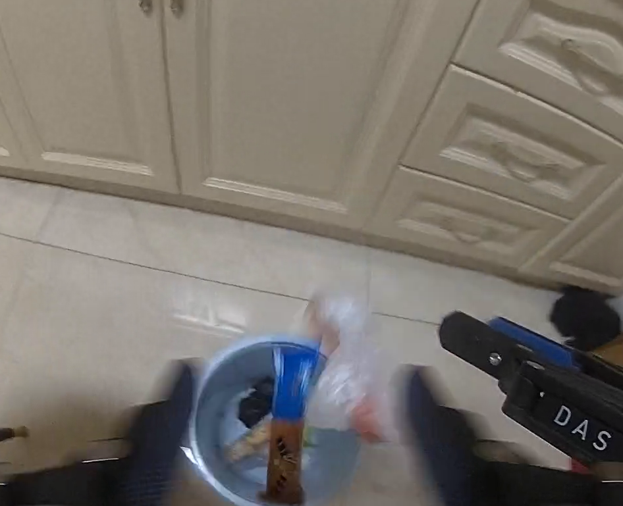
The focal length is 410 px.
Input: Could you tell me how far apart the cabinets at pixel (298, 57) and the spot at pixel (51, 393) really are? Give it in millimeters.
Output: Best guess: 740 mm.
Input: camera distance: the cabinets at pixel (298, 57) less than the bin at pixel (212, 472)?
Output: no
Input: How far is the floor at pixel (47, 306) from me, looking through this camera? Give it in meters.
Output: Estimated at 0.764 m.
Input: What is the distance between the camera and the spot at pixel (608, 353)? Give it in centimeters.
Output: Maybe 78.9 cm.
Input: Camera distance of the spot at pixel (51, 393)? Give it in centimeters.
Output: Close to 68.3 cm.
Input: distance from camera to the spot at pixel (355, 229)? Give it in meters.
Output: 0.909 m from the camera.
